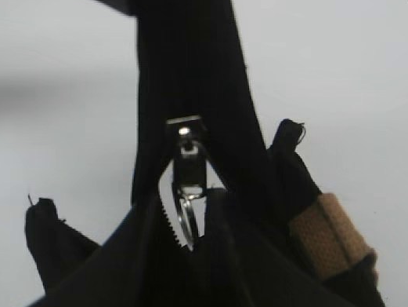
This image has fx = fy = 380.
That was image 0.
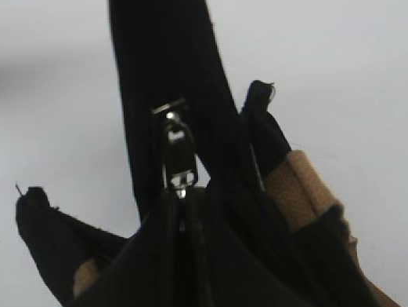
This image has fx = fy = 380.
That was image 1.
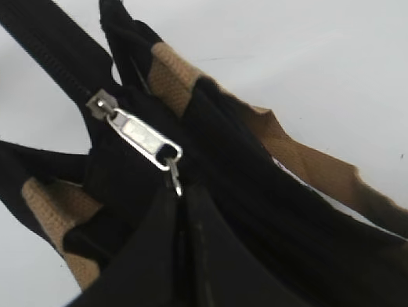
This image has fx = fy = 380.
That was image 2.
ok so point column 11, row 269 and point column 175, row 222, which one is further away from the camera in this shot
Point column 11, row 269
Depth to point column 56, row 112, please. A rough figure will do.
Approx. 39 centimetres
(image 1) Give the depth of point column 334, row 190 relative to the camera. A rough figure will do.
Approx. 34 centimetres
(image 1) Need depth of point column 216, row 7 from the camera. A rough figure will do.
Approx. 44 centimetres
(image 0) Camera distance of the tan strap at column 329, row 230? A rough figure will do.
Approx. 17 centimetres
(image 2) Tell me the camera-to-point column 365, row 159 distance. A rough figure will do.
Approx. 33 centimetres
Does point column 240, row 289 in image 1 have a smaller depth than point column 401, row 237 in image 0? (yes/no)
Yes
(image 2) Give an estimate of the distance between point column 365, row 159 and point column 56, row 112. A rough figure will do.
Approx. 30 centimetres
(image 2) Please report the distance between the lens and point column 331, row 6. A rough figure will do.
Approx. 39 centimetres
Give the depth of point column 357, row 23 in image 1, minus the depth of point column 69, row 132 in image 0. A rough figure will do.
8 centimetres
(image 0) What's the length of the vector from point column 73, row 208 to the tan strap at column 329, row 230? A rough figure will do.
Approx. 22 centimetres
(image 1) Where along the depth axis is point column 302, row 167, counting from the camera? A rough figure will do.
Approx. 18 centimetres
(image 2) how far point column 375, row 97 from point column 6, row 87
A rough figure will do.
Approx. 37 centimetres
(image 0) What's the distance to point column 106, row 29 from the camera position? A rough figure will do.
Approx. 44 centimetres
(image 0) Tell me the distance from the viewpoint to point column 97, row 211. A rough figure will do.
Approx. 32 centimetres
